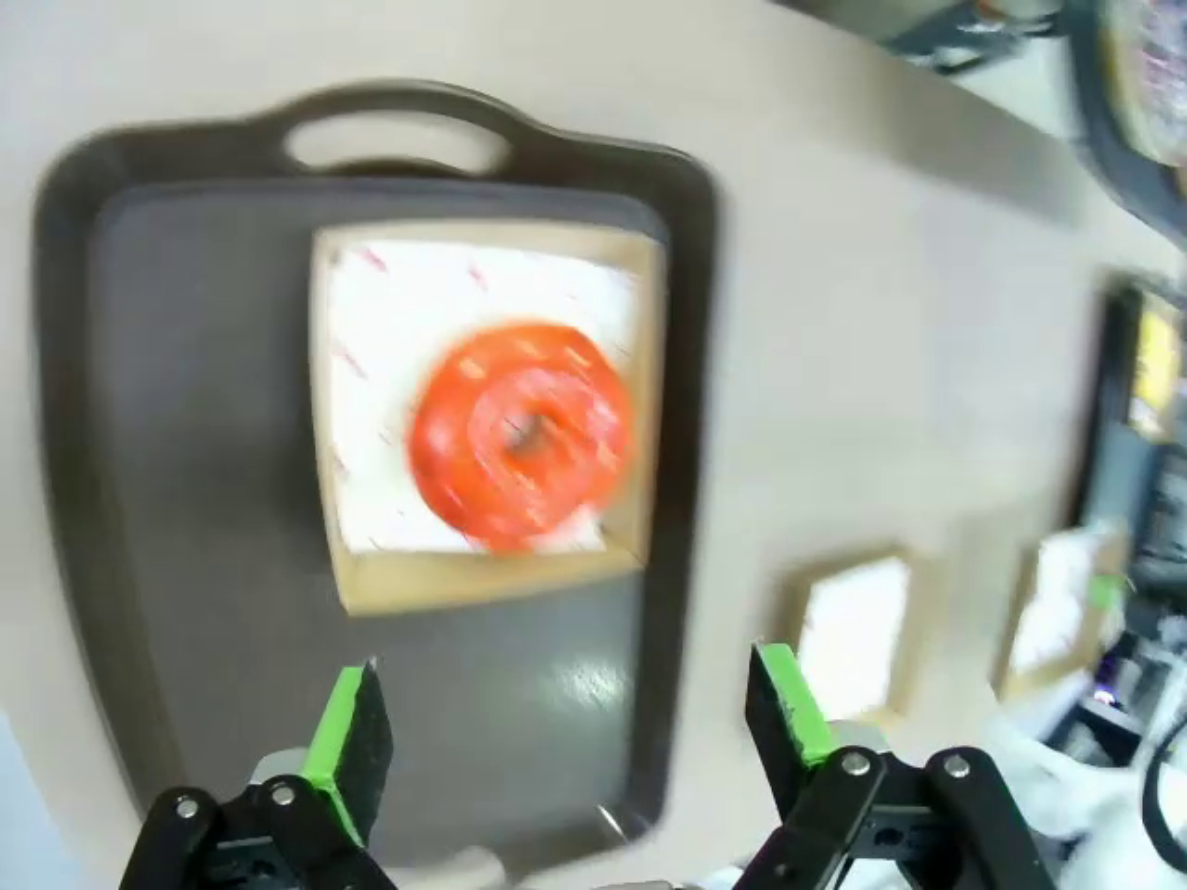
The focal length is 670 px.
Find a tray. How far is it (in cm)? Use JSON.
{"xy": [533, 705], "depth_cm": 33.4}
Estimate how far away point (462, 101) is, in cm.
22.2
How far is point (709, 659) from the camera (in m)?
0.381
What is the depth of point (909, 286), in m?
0.381
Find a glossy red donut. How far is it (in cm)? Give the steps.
Pixel: (505, 486)
Edges: (418, 486), (618, 376)
Size in pixels = √((618 − 418)² + (486 − 376)²) = 228 px
Physical size ≈ 9.0 cm
Depth = focal length × physical size / size in pixels = 670 × 9.0 / 228 = 26.4 cm
